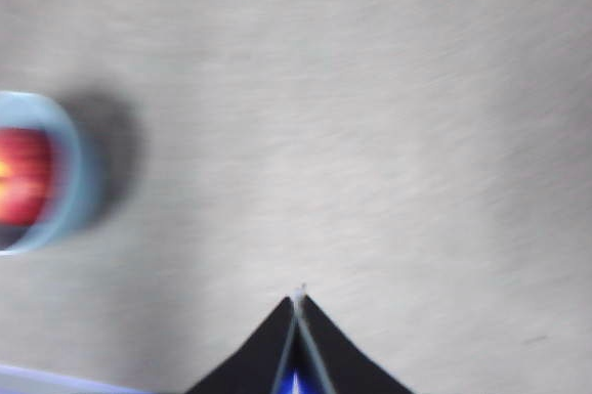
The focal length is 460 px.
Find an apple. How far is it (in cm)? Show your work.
Location: (9, 161)
Endpoints: (9, 128), (9, 223)
Size in pixels = 223 - 128 = 95 px
Physical size ≈ 6.7 cm
Distance = focal length × physical size / size in pixels = 460 × 6.7 / 95 = 32.4 cm
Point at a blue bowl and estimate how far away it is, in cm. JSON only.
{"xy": [73, 205], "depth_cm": 32.5}
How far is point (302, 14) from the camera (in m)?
0.33
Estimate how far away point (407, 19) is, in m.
0.31
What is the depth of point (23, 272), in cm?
38.6
